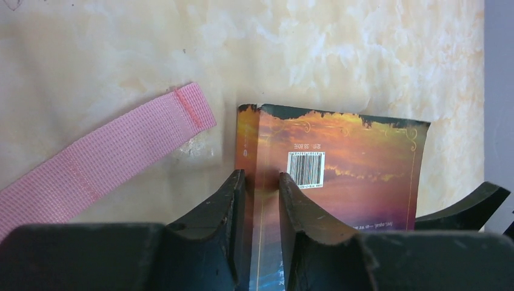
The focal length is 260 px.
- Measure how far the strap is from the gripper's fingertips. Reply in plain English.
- Approximately 8.0 cm.
